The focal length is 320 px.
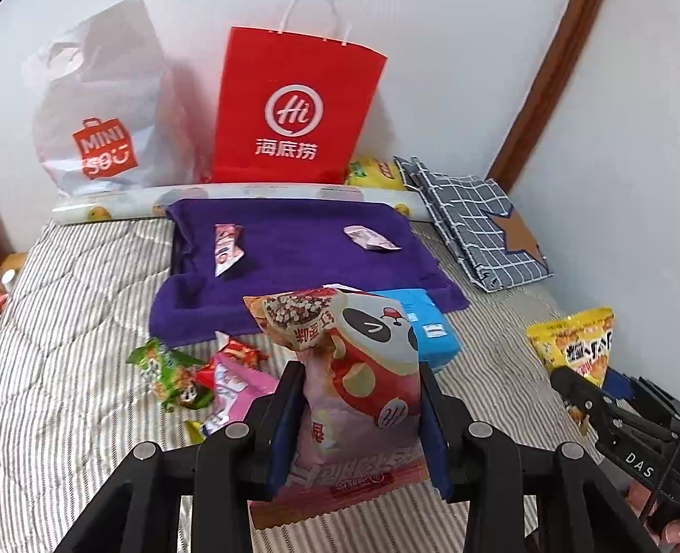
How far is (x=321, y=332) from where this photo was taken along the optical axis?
0.09 meters

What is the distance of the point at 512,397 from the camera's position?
12.77 inches

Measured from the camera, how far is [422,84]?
543mm

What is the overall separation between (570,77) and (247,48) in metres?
0.71

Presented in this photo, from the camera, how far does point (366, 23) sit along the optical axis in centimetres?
42.4

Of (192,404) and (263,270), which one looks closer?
(192,404)

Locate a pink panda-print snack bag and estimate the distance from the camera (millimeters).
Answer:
(358, 380), 85 millimeters

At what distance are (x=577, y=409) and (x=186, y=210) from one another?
46.9cm

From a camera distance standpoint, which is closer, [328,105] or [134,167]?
[134,167]

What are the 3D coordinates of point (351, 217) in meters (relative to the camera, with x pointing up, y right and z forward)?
(0.093, 0.018, 0.498)

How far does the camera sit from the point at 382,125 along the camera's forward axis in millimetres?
598

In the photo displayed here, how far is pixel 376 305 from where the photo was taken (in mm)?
104

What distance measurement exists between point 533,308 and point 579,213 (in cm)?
28.9

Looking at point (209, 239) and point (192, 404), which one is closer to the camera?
point (192, 404)

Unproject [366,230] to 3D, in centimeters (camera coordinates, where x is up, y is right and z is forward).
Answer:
(6.7, 3.9, 46.2)

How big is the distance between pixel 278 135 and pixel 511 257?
18.18 inches

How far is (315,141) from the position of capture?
0.47 meters

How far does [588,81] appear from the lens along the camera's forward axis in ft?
1.50
